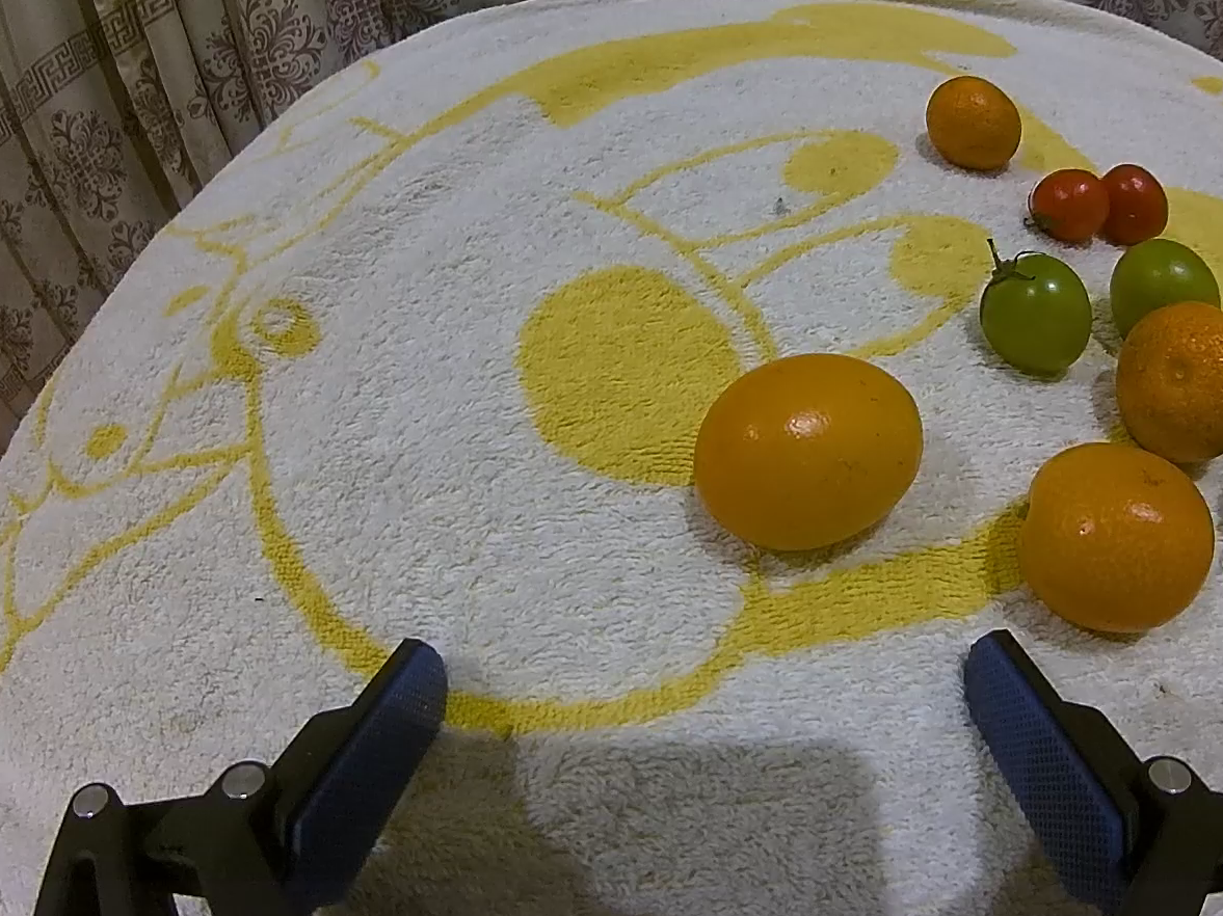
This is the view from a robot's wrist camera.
Prompt: 0.1 metres wide hole, the smooth yellow-orange fruit at (805, 453) pass or not
Answer in JSON.
Response: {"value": true}

